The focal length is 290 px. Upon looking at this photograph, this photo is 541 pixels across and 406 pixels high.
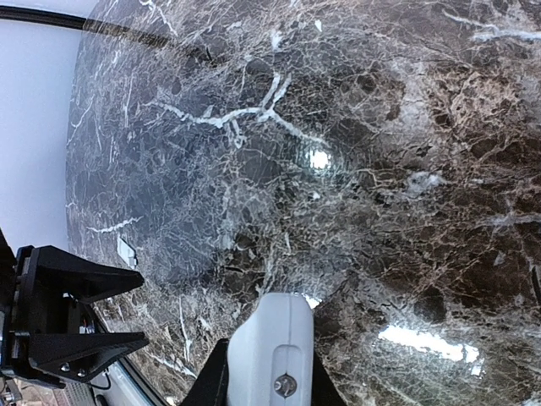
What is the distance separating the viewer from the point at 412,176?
0.114 meters

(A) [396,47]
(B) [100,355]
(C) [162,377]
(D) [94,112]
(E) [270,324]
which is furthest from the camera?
(D) [94,112]

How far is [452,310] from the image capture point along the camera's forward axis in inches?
3.99

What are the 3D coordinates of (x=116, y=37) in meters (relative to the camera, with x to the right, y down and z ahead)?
(-0.232, -0.263, 0.368)

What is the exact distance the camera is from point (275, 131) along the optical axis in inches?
6.44

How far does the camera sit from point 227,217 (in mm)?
196

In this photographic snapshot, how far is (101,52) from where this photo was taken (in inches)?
16.54

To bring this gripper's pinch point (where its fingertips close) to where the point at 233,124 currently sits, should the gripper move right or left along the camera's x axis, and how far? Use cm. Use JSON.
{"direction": "left", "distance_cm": 2.0}

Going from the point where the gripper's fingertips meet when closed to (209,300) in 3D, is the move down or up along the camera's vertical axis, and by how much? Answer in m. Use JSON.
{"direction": "down", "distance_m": 0.024}

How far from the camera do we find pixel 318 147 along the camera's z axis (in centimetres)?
14.5

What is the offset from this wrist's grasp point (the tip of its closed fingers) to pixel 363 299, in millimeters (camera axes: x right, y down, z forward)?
(49, -5, 38)

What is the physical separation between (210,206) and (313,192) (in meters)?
0.087

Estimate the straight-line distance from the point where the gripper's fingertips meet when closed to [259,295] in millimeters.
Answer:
86

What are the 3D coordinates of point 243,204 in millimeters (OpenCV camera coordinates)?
(-12, 0, 185)

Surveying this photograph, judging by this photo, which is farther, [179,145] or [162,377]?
[162,377]

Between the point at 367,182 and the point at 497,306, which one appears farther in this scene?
the point at 367,182

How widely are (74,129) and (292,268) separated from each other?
631mm

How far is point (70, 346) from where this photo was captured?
0.449 ft

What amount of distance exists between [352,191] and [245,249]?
0.082 m

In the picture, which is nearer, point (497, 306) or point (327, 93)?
point (497, 306)

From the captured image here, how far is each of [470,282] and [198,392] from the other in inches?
4.34

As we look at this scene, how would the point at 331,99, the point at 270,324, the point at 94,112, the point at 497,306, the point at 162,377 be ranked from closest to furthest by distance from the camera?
the point at 270,324 → the point at 497,306 → the point at 331,99 → the point at 162,377 → the point at 94,112

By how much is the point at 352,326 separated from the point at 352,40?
14.6 centimetres

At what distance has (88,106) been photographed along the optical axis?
46.4 cm

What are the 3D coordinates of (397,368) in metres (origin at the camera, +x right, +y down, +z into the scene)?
(0.067, 0.082, 0.117)

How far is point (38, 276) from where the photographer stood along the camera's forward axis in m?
0.159

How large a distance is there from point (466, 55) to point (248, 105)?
0.425ft
